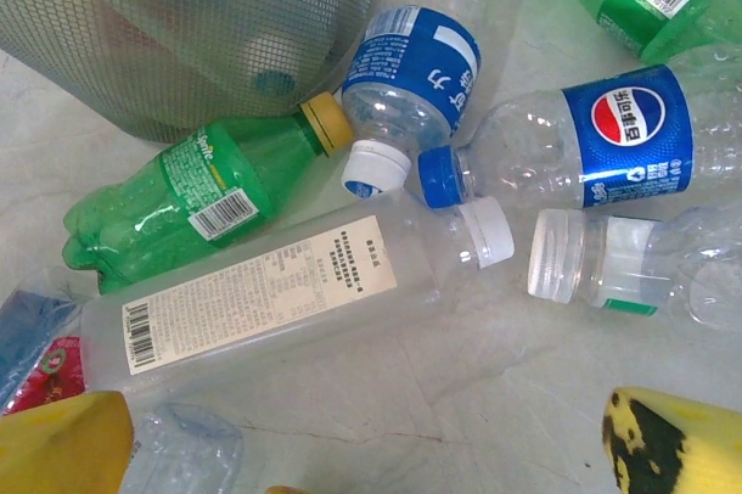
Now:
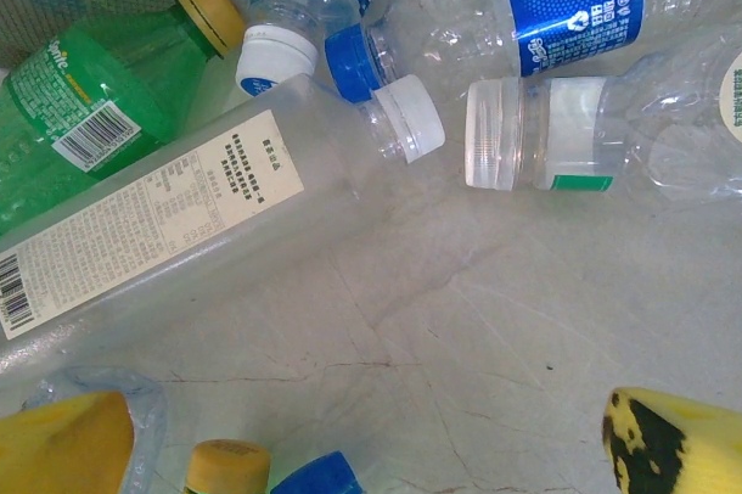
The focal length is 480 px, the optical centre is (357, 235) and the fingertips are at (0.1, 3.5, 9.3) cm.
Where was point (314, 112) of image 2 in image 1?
[410, 222]
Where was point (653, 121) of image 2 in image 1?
[697, 266]
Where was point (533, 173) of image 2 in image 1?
[588, 292]
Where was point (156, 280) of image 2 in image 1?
[261, 342]
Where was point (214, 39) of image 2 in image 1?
[326, 142]
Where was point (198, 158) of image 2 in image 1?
[310, 247]
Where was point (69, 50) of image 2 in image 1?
[215, 145]
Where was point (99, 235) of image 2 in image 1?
[219, 298]
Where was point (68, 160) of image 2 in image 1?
[197, 230]
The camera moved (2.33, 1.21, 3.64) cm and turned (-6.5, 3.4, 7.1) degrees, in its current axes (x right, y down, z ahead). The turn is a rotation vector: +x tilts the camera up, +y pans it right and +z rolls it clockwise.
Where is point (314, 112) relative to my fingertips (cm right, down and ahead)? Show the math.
Match in image 1: (410, 222)
Lens distortion: small
With the camera's turn undone = (410, 222) rotated by (6.5, -3.4, -7.1) degrees = (376, 163)
Disparity in x = 376 − 314 = 62 px
Pixels from centre = 376 − 357 = 19 px
Depth = (focal length × move right − pixels from centre × move ahead) / disparity = (480 × 2.33 − 19 × 3.64) / 62 = (1118.4 − 69.16) / 62 = 1049.24 / 62 = 16.9 cm
Right of the camera = (x − centre x) × depth / focal length = (314 − 357) × 16.9 / 480 = -1.5 cm
Down from the camera = (y − centre y) × depth / focal length = (112 − 235) × 16.9 / 480 = -4.3 cm
Offset = (right, down, depth) − fingertips = (-1.5, -4.3, 16.9) − (0.1, 3.5, 9.3) = (-1.6, -7.8, 7.6) cm
Between the fingers? no
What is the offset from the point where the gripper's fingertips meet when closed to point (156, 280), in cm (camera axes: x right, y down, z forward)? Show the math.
Match in image 1: (261, 342)
Lens distortion: small
With the camera's turn undone = (261, 342) rotated by (6.5, -3.4, -7.1) degrees = (244, 300)
Disparity in x = 244 − 156 = 88 px
Pixels from centre = 244 − 357 = -113 px
Depth = (focal length × move right − pixels from centre × move ahead) / disparity = (480 × 2.33 − (-113) × 3.64) / 88 = (1118.4 − (-411.32)) / 88 = 1529.72 / 88 = 17.4 cm
Right of the camera = (x − centre x) × depth / focal length = (156 − 357) × 17.4 / 480 = -7.3 cm
Down from the camera = (y − centre y) × depth / focal length = (280 − 235) × 17.4 / 480 = 1.6 cm
Offset = (right, down, depth) − fingertips = (-7.3, 1.6, 17.4) − (0.1, 3.5, 9.3) = (-7.4, -1.9, 8.1) cm
Between the fingers? no
